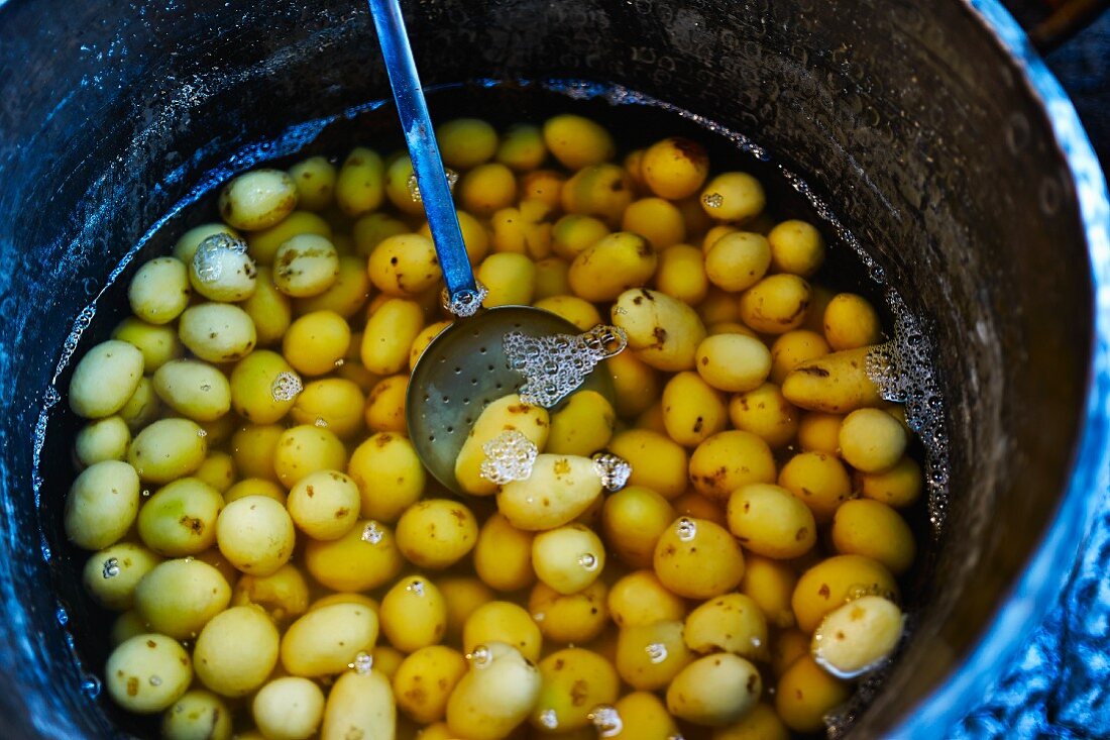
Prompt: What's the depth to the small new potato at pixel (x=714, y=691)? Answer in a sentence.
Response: The depth at the small new potato at pixel (x=714, y=691) is 0.75 m.

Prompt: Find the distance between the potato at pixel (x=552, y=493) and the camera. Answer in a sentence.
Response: The estimated depth of the potato at pixel (x=552, y=493) from the camera is 0.81 m.

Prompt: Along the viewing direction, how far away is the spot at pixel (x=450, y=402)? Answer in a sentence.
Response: Measured from the camera, the spot at pixel (x=450, y=402) is 0.88 m away.

